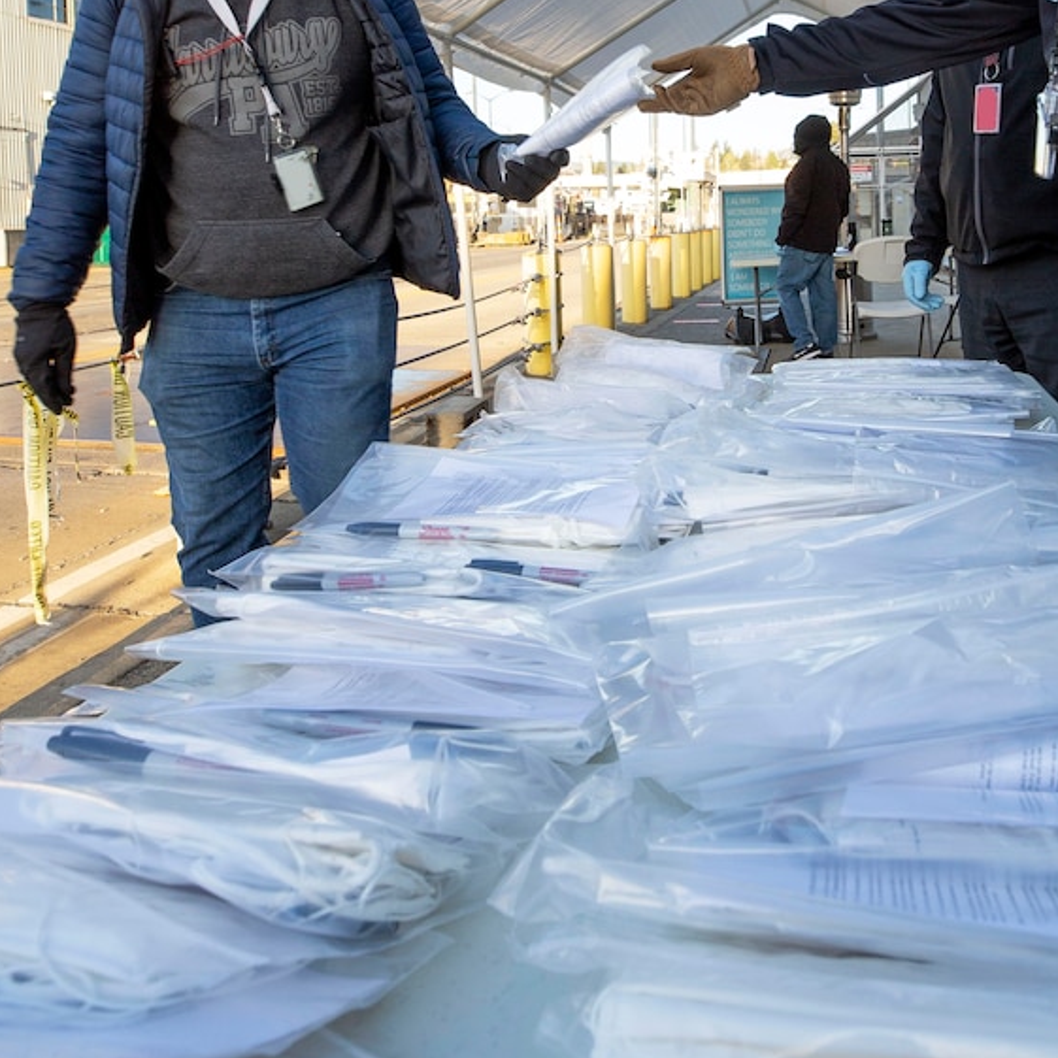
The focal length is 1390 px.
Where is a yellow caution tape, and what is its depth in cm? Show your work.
Position in the image: (38, 491)
Edges: (31, 387), (40, 625)
Apparent span = √((40 − 31)² + (625 − 387)²) = 238 px
Actual span ≈ 30.8 cm
Distance = focal length × actual span / apparent span = 1390 × 30.8 / 238 = 179.9 cm
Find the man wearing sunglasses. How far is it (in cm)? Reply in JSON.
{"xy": [251, 170], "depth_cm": 180.7}
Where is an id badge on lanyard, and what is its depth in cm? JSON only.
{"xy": [278, 129], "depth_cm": 181.7}
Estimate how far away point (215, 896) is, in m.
0.778
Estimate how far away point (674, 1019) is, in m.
0.686
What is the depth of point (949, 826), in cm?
77.1
